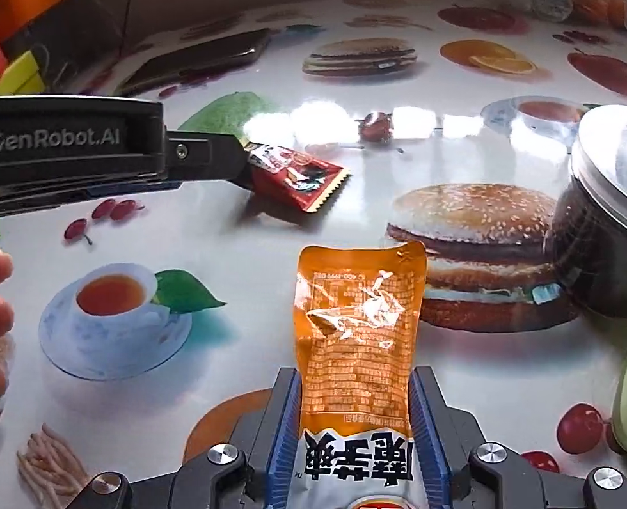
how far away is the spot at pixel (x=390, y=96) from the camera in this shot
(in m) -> 0.245 m
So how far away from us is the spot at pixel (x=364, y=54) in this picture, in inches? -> 11.7 in
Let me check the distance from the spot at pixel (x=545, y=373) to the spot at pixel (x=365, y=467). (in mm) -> 74 mm
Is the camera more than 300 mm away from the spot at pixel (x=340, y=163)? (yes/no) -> no
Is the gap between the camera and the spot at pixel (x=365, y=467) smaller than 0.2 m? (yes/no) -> yes
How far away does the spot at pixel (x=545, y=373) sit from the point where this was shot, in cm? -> 11.8 cm
